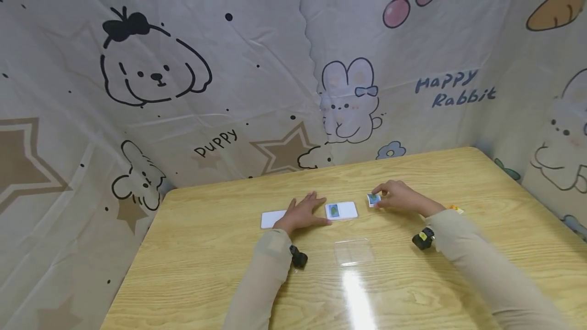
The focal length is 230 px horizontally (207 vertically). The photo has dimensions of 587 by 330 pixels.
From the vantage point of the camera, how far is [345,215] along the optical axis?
0.57 m

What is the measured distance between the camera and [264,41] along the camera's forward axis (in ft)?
1.50

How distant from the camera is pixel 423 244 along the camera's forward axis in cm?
44.9

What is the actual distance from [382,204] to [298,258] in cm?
24.5

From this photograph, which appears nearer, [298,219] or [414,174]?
[298,219]

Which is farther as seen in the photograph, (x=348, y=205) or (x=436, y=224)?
(x=348, y=205)

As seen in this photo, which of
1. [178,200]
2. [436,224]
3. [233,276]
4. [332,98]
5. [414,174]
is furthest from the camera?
[178,200]

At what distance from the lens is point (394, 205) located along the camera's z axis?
495 mm

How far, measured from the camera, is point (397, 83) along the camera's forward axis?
54.3cm

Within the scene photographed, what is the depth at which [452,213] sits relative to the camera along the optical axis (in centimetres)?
40.8

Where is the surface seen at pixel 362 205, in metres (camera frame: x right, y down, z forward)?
(0.180, 0.117, 0.595)

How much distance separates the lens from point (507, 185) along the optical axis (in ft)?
1.87

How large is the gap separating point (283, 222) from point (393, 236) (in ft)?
0.83

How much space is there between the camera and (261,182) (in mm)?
717

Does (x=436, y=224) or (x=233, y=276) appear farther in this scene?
(x=233, y=276)

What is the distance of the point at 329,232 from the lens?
0.54 meters

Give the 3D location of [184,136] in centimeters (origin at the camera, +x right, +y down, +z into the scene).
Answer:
(-29.9, -8.9, 61.4)

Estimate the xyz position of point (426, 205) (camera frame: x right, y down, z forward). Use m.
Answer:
(0.271, 0.090, 0.462)

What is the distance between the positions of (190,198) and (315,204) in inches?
16.01

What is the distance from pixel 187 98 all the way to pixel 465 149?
793 millimetres

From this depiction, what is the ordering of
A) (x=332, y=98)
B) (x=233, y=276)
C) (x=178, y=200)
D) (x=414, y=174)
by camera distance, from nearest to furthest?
1. (x=233, y=276)
2. (x=332, y=98)
3. (x=414, y=174)
4. (x=178, y=200)

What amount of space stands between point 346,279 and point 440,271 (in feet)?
0.61

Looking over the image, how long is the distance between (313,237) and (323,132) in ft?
1.02
